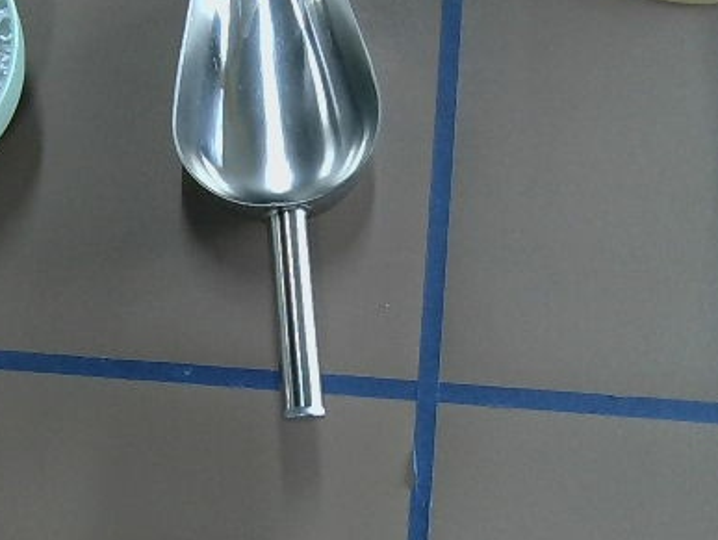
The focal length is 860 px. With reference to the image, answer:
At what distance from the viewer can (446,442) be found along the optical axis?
41.5 centimetres

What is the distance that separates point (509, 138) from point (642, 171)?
6.7 cm

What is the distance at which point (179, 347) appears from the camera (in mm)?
419

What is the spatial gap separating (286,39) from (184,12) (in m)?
0.065

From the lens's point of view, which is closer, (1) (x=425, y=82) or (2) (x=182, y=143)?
(2) (x=182, y=143)

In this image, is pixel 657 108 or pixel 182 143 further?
pixel 657 108

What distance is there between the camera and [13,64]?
0.385 meters

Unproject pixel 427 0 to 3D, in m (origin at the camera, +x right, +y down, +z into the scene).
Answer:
(0.034, -0.137, 0.455)

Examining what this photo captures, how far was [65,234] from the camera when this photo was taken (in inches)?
16.84

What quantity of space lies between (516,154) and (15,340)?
268mm

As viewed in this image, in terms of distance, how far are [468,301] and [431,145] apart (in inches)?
3.18

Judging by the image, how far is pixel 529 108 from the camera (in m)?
0.446

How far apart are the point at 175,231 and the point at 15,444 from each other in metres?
0.133

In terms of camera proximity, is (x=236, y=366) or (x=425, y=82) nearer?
(x=236, y=366)

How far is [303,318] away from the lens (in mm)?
372

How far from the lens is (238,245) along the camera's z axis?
1.409 feet

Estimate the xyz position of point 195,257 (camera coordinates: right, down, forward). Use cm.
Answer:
(-8.2, -0.7, 42.8)

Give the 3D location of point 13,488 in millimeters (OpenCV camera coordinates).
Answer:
(-170, 108, 404)

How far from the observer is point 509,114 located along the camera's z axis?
1.460 ft

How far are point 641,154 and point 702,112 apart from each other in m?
0.037

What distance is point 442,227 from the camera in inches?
17.08
